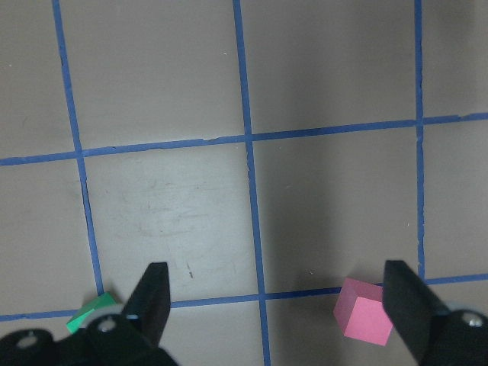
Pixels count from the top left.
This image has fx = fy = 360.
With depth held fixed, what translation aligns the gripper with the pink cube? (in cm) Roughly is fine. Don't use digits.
Right: fourteen centimetres and down: twenty-one centimetres.
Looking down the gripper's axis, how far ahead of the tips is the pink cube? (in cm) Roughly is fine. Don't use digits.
Twenty-nine centimetres.
